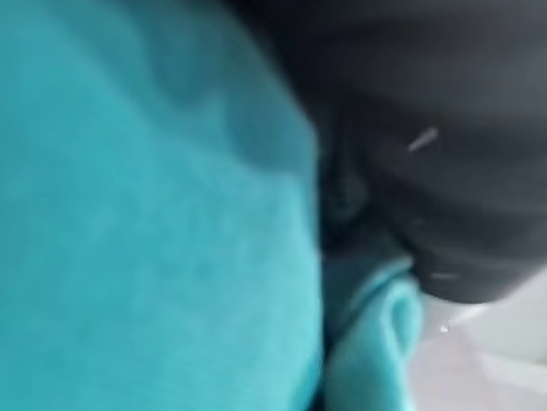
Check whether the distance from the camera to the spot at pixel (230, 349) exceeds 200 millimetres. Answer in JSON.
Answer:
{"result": false}
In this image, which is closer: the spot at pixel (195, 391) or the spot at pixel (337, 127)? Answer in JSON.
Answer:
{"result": "spot at pixel (195, 391)"}
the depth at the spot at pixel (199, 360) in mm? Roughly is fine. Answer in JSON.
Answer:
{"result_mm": 67}
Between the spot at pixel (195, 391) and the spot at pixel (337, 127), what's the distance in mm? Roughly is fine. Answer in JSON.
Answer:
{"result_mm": 57}
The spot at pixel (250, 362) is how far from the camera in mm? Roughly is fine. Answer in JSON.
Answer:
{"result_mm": 73}
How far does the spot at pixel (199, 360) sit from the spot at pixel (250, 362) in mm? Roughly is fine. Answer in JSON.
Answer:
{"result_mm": 10}
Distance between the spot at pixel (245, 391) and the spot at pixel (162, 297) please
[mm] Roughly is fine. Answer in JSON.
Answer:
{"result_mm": 21}
